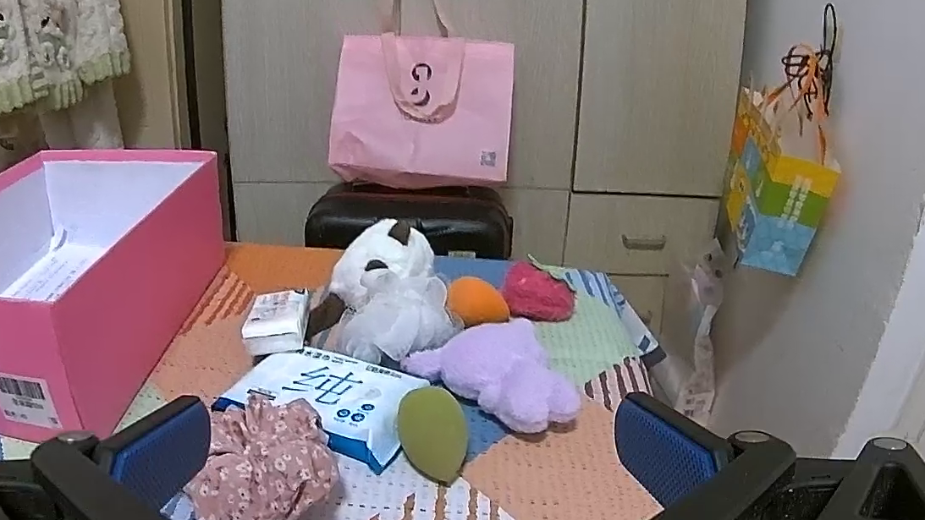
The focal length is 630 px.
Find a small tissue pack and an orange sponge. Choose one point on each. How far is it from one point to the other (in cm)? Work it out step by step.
Small tissue pack: pixel (277, 320), depth ≈ 43.2 cm
Orange sponge: pixel (476, 300), depth ≈ 47.7 cm
Gap across the image ≈ 14.3 cm
Depth gap = 47.7 - 43.2 = 4.5 cm
Total distance = sqrt(gap across the image^2 + depth gap^2) = sqrt(14.3^2 + 4.5^2) = 15.0 cm
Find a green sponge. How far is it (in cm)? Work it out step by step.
Pixel: (432, 433)
Edges: (418, 388), (451, 482)
Size in the image = sqrt((451 - 418)^2 + (482 - 388)^2) = 100 px
Physical size ≈ 5.7 cm
Depth = focal length * physical size / size in the image = 630 * 5.7 / 100 = 35.9 cm
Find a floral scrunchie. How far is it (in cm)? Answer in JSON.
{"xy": [264, 471], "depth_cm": 29.5}
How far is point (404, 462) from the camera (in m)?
0.358
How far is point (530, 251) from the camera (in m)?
1.308
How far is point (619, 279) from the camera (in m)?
1.331
